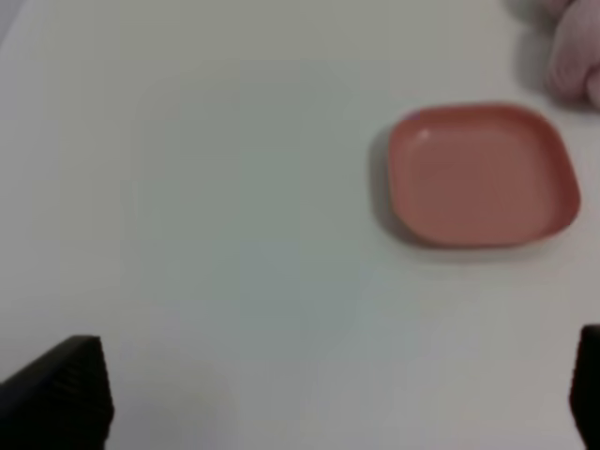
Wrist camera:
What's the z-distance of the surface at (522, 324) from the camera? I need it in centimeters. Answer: 37.7 cm or so.
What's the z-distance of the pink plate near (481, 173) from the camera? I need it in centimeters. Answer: 45.4 cm or so.
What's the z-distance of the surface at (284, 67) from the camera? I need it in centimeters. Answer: 55.1 cm or so.
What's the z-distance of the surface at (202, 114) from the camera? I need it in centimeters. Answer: 51.6 cm or so.
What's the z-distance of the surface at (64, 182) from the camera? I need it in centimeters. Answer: 47.4 cm or so.
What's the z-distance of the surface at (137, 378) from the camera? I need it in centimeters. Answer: 36.8 cm or so.
